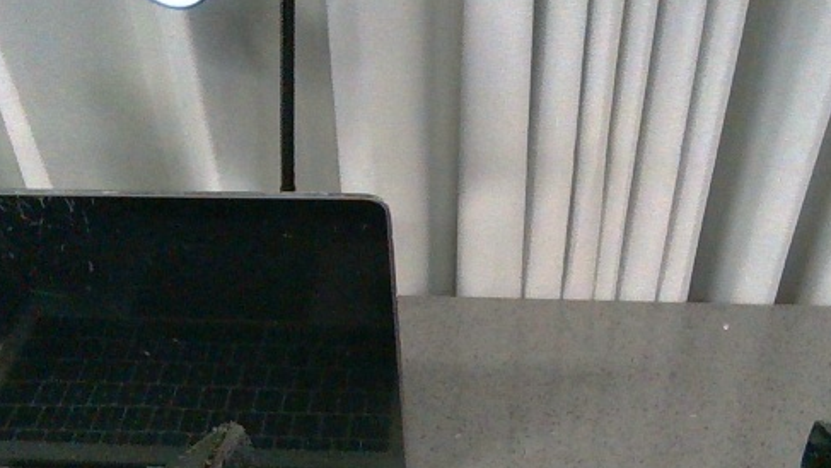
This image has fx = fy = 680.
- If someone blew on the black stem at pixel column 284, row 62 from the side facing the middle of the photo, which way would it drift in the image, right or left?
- left
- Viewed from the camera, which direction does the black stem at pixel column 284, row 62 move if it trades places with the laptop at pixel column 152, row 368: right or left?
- left
